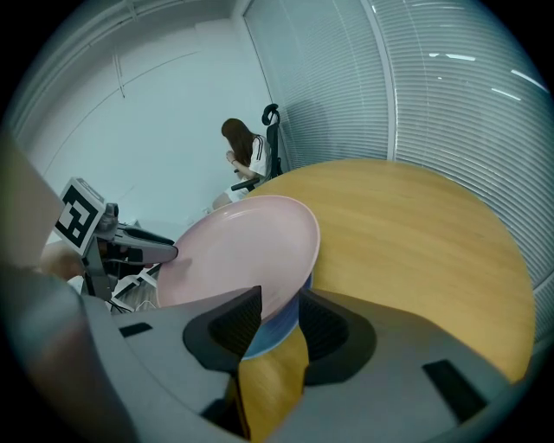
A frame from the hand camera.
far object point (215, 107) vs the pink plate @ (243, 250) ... point (215, 107)
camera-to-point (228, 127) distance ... 33.5 inches
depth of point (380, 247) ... 8.4 inches
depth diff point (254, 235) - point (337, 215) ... -4.4 inches
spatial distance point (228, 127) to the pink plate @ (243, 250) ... 42.2 inches
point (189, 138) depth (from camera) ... 42.7 inches
